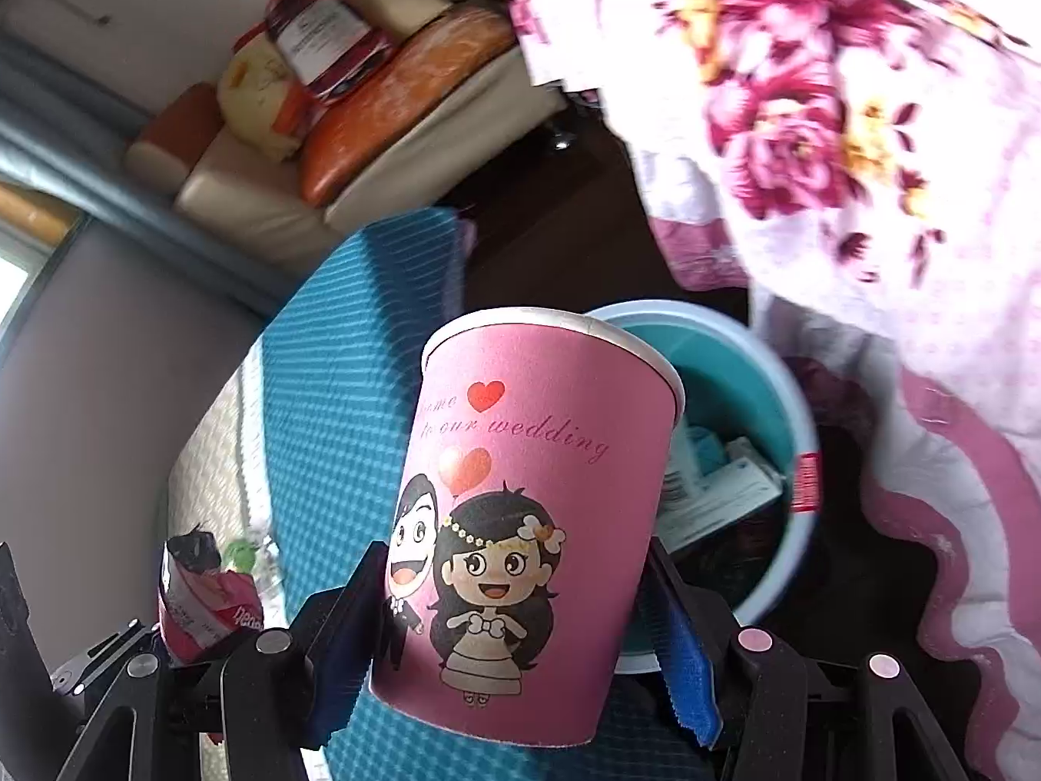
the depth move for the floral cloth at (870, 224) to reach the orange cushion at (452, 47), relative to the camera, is farther
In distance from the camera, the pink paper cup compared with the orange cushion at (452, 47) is closer.
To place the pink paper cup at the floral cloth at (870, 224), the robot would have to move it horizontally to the right in the image.
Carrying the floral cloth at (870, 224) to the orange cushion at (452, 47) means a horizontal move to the left in the frame.
